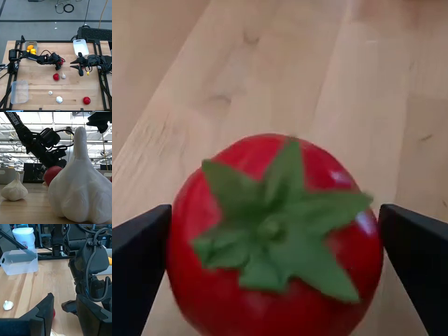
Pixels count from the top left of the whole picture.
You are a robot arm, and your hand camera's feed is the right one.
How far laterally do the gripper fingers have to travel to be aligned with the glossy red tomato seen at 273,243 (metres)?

left: 0.004 m

